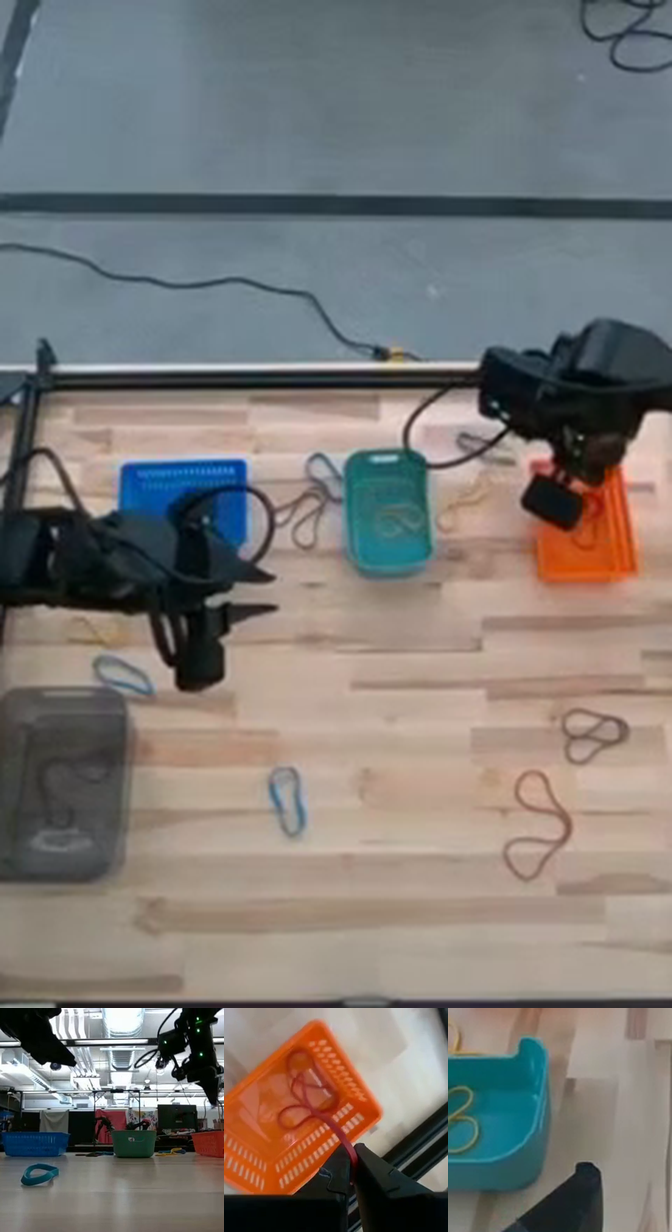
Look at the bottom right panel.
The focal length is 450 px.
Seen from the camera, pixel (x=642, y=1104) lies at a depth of 34.6cm.
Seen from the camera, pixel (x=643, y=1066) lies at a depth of 36.6cm.
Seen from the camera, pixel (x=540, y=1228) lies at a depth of 7.4cm.
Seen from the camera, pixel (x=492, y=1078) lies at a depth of 36.0cm.
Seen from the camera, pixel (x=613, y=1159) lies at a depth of 32.3cm.
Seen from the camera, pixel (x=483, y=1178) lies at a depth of 29.2cm.
